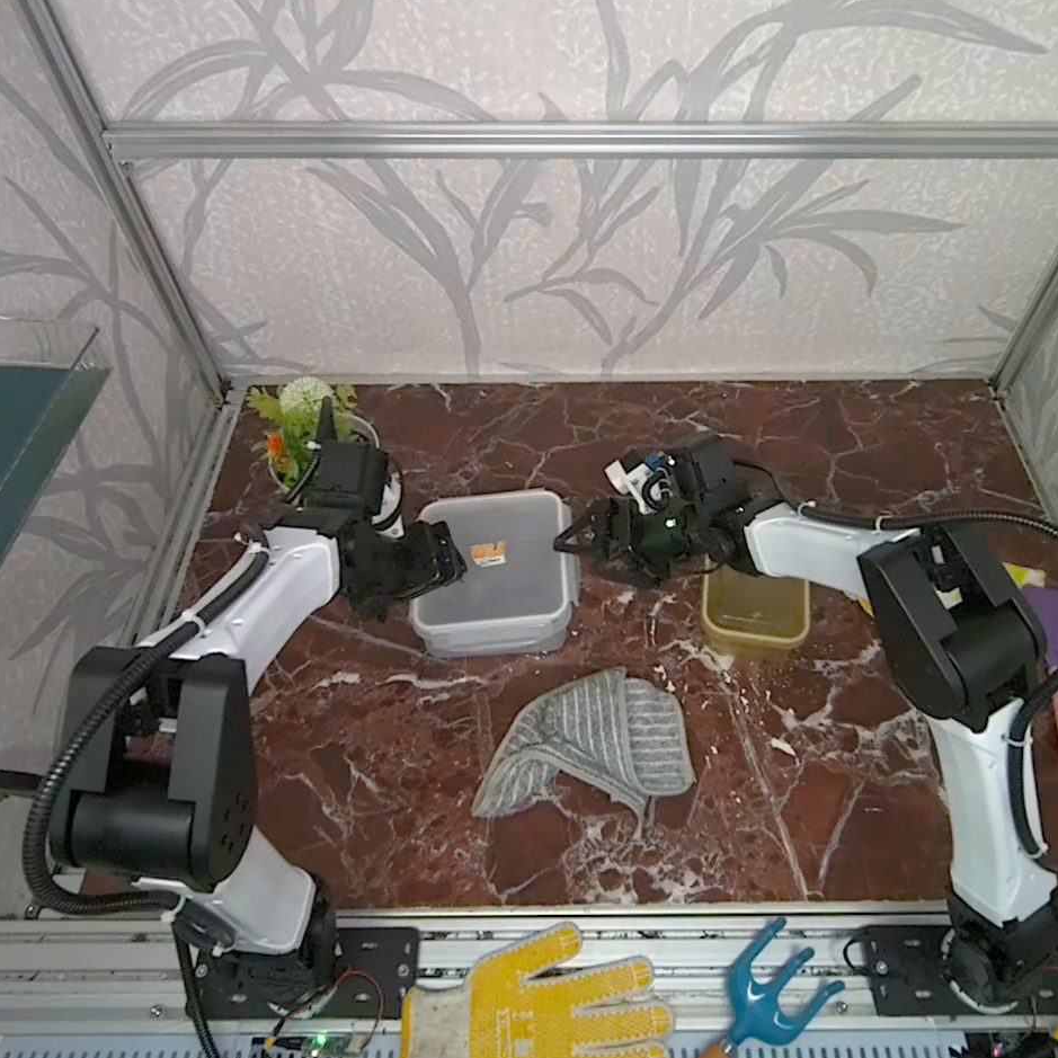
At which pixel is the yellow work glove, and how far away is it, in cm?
(518, 1042), 71.1 cm
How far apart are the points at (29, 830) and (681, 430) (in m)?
0.904
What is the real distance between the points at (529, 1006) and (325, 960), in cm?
18.6
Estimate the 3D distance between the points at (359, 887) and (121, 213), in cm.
81.5
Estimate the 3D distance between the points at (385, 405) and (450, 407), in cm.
9.4
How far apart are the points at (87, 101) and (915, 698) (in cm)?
100.8
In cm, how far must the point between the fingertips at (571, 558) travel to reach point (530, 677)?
14.3
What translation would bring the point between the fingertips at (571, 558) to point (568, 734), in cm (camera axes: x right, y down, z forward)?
-0.3, 16.3, -12.4
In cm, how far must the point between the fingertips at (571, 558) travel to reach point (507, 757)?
23.0
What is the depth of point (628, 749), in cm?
82.5
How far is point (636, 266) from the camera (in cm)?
113.0
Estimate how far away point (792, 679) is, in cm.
93.8
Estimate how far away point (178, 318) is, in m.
1.137
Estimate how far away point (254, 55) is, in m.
0.899
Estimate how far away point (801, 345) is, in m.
1.236
